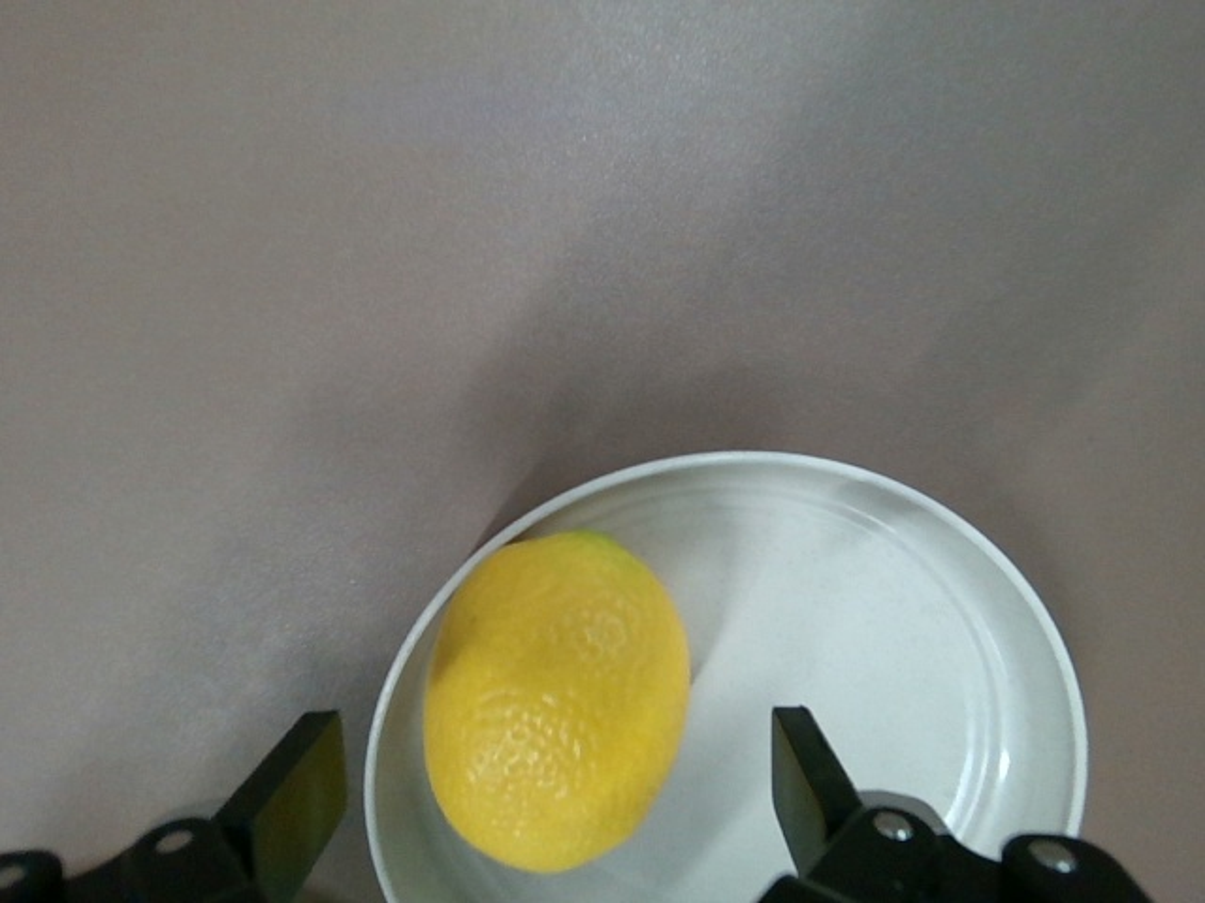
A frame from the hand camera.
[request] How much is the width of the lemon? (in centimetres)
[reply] 6.4
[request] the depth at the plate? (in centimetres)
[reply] 21.5
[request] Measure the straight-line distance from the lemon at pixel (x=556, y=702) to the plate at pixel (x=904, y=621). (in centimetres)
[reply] 11.3
